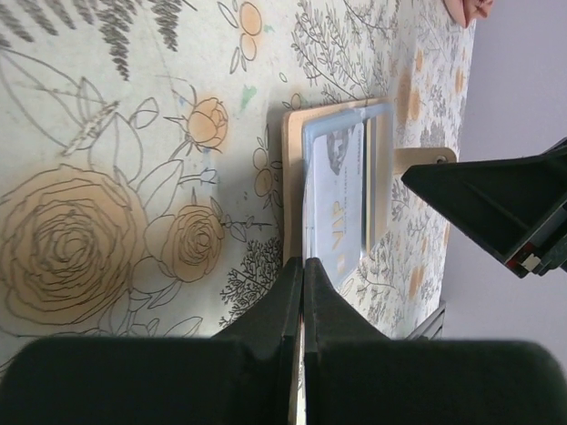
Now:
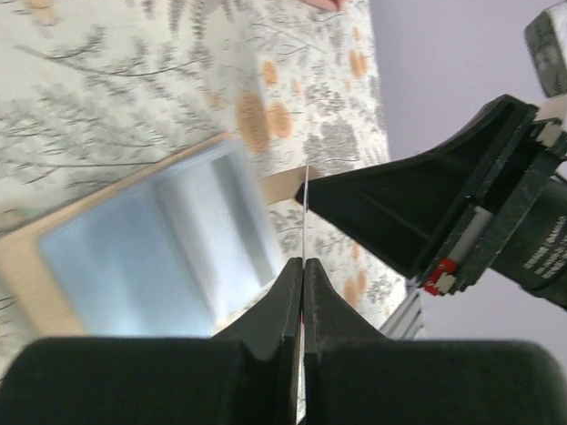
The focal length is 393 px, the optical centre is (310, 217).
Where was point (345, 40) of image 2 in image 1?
[457, 56]
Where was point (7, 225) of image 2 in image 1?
[293, 105]
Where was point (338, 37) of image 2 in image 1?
[455, 51]
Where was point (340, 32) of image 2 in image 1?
[457, 47]
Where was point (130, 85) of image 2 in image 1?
[361, 29]
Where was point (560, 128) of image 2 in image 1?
moved
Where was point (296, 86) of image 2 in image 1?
[428, 81]
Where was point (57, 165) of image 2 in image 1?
[321, 72]
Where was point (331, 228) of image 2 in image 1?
[418, 216]
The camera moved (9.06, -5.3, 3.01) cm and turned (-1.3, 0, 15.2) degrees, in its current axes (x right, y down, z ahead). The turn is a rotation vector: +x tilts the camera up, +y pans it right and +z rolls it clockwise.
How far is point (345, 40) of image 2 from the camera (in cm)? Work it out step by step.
In image 1: (457, 56)
Lens distortion: small
Without the rotation = (457, 56) rotated by (1.3, 0, -15.2) degrees = (410, 12)
Disparity in x = 410 - 345 = 65 px
Pixels from centre = 410 - 310 = 100 px
Depth = (focal length × move right - pixels from centre × move ahead) / disparity = (393 × 9.06 - 100 × 3.01) / 65 = (3560.58 - 301) / 65 = 3259.58 / 65 = 50.1 cm
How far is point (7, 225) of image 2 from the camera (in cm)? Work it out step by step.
In image 1: (293, 105)
Lens distortion: small
Without the rotation = (293, 105) rotated by (1.3, 0, -15.2) degrees = (263, 104)
Disparity in x = 263 - 7 = 256 px
Pixels from centre = 263 - 310 = -47 px
Depth = (focal length × move right - pixels from centre × move ahead) / disparity = (393 × 9.06 - (-47) × 3.01) / 256 = (3560.58 - (-141.47)) / 256 = 3702.05 / 256 = 14.5 cm
